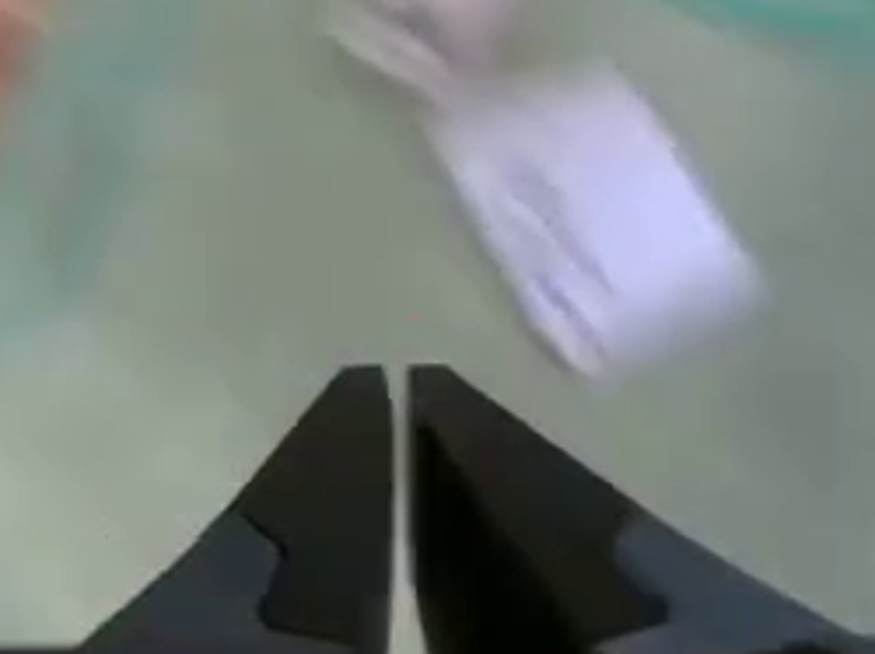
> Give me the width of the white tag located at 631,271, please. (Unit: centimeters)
4 centimeters
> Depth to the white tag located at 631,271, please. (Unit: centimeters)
21 centimeters
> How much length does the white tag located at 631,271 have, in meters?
0.06 meters
